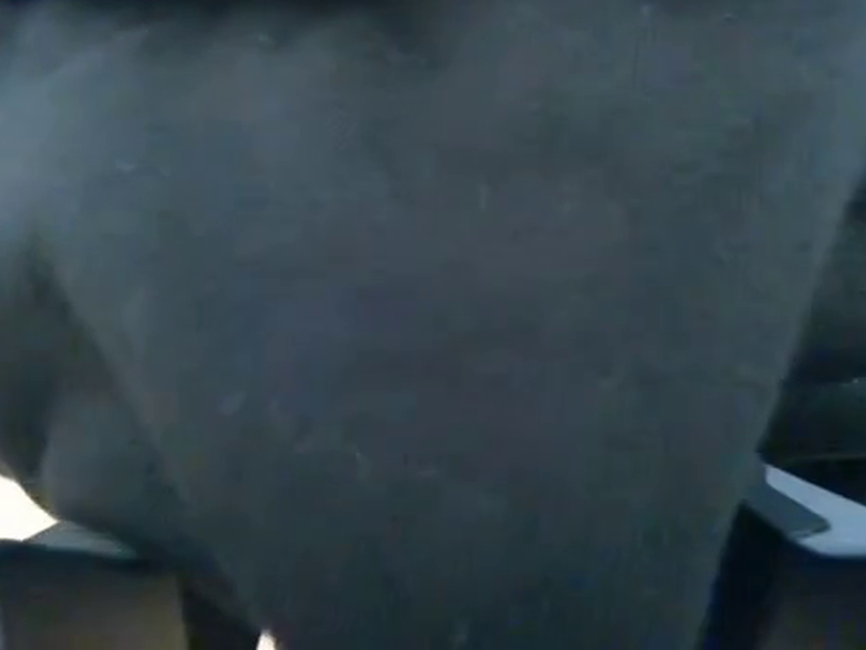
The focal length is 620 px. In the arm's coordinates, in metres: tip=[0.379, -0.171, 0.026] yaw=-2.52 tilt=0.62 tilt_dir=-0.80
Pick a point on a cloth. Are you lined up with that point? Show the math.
Cloth: at (406, 309)
Where the gripper would land if it went straight down: (448, 421)
Error right in the image ≈ -0.002 m
Error up in the image ≈ 0.005 m
Image right, in the arm's axes = (cos(yaw), sin(yaw)) = (cos(-2.52), sin(-2.52)) = (-0.813, -0.582)
Image up, in the arm's axes = (-sin(yaw), cos(yaw)) = (0.582, -0.813)
Move = error right · image right + error up · image up = -0.002 · (-0.813, -0.582) + 0.005 · (0.582, -0.813) = (0.005, -0.003) m
Goal = tip + move = (0.379, -0.171) + (0.005, -0.003) = (0.384, -0.174) m
Length of the move = √(0.005² + (-0.003)²) = 0.006 m
Lined up (within 0.02 m)? 0.006 < 0.02, so yes
